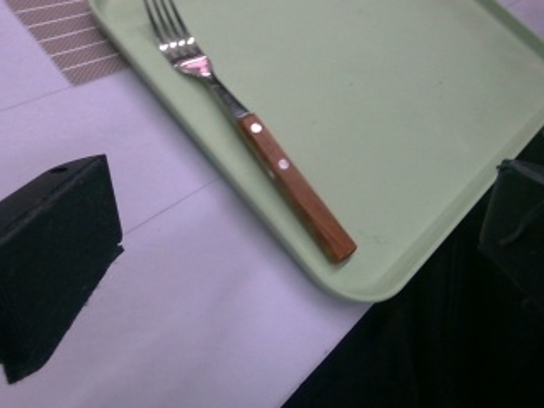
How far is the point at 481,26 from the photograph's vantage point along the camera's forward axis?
37.2 cm

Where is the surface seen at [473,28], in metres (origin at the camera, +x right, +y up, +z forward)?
(0.203, 0.177, 0.366)

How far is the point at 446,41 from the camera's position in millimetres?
338

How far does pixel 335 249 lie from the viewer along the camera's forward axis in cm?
19.4

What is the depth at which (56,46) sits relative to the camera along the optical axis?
21.6cm

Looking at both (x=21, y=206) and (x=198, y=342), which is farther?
(x=198, y=342)

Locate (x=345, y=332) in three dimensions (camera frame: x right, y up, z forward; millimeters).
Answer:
(37, -65, 186)

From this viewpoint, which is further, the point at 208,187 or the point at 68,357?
the point at 208,187

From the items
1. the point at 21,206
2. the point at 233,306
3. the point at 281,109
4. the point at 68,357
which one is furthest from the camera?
the point at 281,109

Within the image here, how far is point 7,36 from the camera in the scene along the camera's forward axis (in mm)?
209

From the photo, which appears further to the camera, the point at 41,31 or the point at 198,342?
the point at 41,31

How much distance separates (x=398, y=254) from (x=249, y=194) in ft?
0.310

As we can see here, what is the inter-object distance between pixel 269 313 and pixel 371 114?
0.162 meters

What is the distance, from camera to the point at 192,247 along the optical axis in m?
0.183

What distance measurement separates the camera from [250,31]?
266 millimetres

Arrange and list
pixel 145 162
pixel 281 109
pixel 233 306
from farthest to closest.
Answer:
pixel 281 109 > pixel 145 162 > pixel 233 306

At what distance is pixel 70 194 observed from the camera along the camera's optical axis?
0.071 metres

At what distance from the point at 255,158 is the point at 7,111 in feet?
0.429

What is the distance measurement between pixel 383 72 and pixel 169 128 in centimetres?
17.7

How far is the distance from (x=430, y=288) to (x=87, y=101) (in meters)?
0.224

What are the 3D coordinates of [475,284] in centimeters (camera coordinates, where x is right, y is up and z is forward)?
(12.5, -5.0, 22.5)

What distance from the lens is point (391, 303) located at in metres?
0.203

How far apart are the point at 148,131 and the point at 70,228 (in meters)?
0.147
